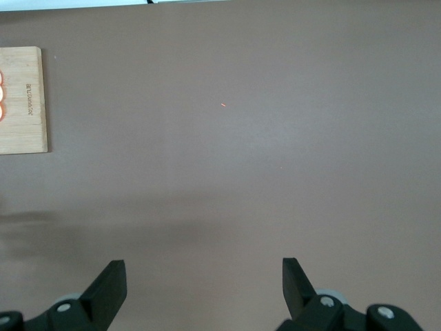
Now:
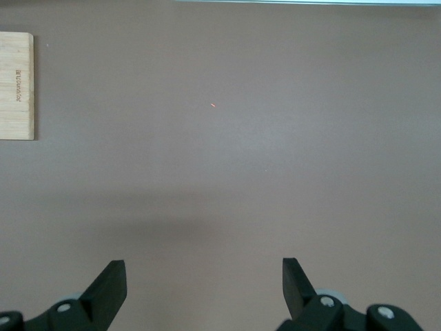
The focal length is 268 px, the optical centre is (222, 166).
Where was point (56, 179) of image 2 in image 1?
[72, 190]
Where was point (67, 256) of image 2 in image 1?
[87, 266]
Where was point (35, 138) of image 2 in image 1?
[49, 151]
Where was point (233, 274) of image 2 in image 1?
[255, 274]
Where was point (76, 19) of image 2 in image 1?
[82, 29]
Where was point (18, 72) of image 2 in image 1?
[28, 85]
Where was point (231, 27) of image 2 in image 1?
[236, 25]
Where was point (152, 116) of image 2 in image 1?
[163, 120]
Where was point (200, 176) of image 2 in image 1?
[215, 177]
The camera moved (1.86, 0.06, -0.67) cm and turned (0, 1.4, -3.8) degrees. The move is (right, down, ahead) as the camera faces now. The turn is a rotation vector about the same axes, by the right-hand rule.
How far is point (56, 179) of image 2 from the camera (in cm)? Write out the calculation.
Match in image 1: (72, 190)
Lens distortion: small
With the camera's turn undone = (72, 190) rotated by (0, -1.4, 3.8) degrees = (62, 180)
Parallax in x = 62 - 56 = 6 px, too small to triangulate
Depth by eye ≈ 62.0 cm
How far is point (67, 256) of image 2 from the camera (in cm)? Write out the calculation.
Match in image 1: (87, 266)
Lens distortion: small
With the camera's turn undone = (87, 266) rotated by (0, -1.4, 3.8) degrees = (72, 258)
Parallax in x = 72 - 67 = 5 px, too small to triangulate
Depth by eye ≈ 62.7 cm
